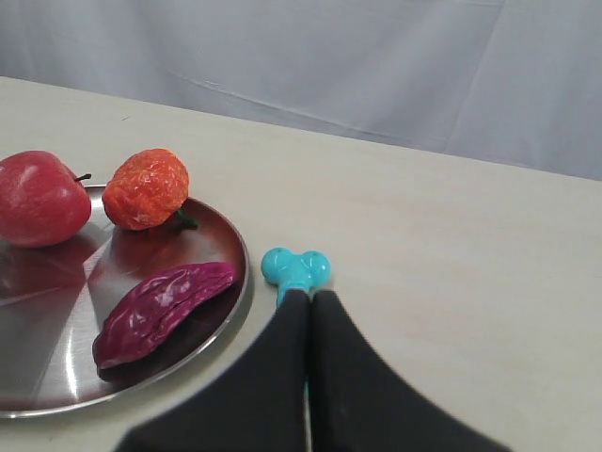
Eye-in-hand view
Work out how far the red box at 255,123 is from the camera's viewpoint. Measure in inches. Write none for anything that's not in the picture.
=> none
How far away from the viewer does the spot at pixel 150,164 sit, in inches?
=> 16.4
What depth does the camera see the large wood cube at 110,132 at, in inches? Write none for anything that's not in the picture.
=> none
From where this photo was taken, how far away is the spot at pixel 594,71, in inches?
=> 33.8
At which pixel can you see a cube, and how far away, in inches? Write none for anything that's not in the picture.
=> none
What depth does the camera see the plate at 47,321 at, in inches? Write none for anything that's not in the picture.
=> 13.4
